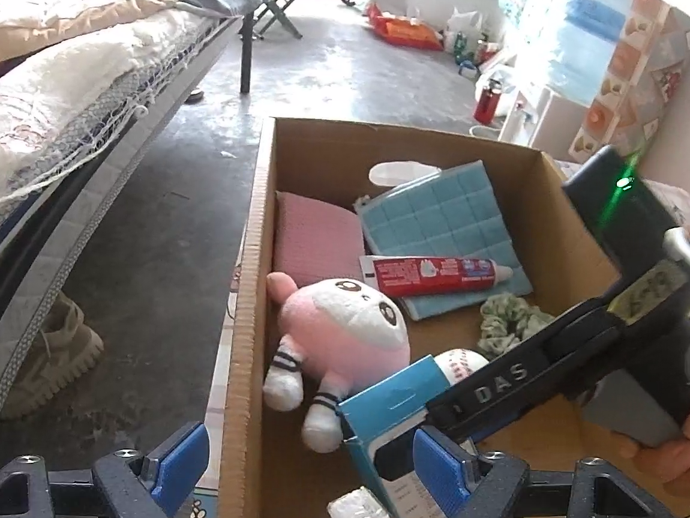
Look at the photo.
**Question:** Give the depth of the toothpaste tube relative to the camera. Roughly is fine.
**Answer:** 368 mm.

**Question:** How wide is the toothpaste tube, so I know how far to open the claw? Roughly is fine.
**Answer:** 32 mm.

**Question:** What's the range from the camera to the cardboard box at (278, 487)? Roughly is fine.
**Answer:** 271 mm.

